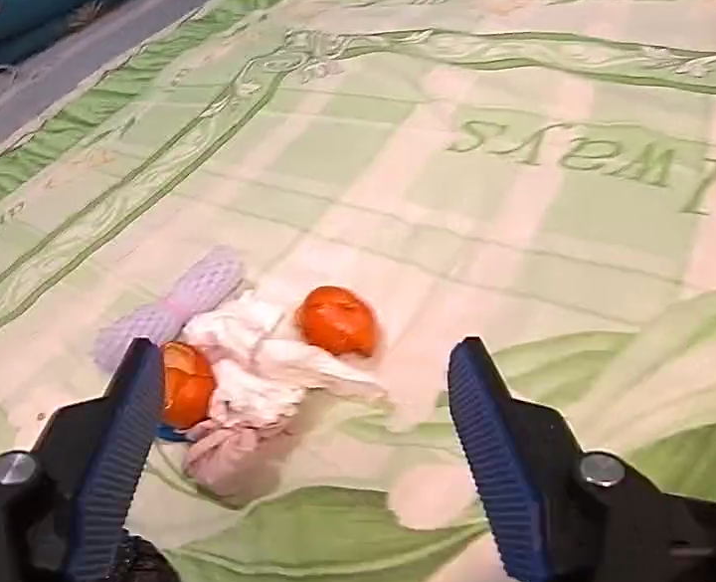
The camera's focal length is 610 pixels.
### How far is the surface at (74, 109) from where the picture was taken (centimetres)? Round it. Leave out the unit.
98

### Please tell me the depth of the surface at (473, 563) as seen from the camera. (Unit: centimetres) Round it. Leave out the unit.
30

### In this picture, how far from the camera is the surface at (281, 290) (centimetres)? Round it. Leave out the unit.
51

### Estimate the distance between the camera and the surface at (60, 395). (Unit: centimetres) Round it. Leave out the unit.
47

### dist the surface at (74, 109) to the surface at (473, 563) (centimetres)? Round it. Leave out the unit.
100

